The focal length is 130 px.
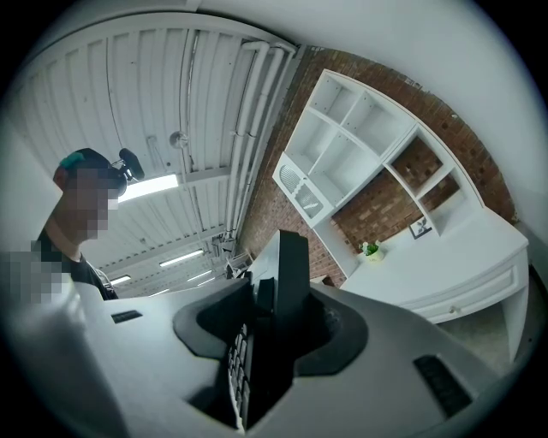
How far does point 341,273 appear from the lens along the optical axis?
51.64 inches

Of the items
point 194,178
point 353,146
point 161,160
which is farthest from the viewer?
point 194,178

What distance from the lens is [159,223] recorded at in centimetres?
217.9

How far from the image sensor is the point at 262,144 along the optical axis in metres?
1.644

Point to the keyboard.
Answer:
(240,375)

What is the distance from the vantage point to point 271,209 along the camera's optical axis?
6.847 ft

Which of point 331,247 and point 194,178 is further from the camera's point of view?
point 194,178

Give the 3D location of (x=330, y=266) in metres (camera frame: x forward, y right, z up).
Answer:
(1.430, 0.680, -0.603)

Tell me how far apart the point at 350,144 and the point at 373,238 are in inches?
31.48

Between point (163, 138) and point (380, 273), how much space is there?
242.0 centimetres

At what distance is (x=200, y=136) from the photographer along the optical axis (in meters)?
1.421

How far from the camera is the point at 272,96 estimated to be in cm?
111.3

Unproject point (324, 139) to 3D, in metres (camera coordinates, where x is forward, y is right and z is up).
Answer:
(0.973, 0.440, 0.659)

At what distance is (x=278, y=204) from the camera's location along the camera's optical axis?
1901 millimetres

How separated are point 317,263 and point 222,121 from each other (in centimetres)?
224.1

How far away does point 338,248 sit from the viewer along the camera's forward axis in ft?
3.404

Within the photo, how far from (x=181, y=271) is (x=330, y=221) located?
537.5 cm

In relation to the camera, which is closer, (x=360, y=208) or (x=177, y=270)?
(x=360, y=208)
